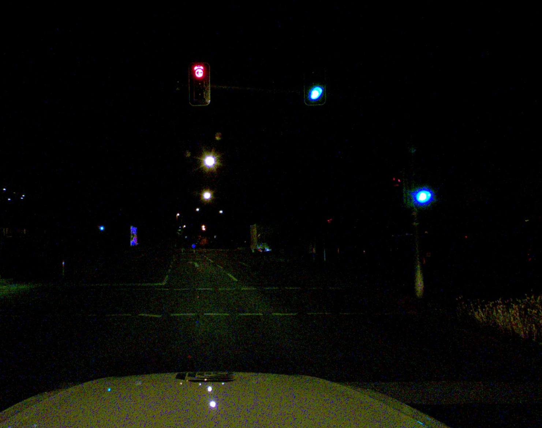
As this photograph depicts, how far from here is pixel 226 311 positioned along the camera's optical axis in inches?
295

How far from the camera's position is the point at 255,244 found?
108 ft

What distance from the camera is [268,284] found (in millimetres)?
12319

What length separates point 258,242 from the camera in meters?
31.9

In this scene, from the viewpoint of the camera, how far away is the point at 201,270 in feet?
58.6

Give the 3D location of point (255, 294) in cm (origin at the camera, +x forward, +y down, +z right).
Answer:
(997, 224, -44)

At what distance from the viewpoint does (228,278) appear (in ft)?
46.8

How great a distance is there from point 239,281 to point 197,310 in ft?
18.2

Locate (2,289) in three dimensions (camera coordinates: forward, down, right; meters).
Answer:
(9.29, 2.22, -8.05)

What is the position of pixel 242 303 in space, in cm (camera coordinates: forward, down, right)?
(855, 214, -68)

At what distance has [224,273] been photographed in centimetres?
1622

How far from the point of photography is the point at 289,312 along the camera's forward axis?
298 inches

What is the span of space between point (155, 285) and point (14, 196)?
215 inches

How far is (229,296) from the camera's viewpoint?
31.5ft
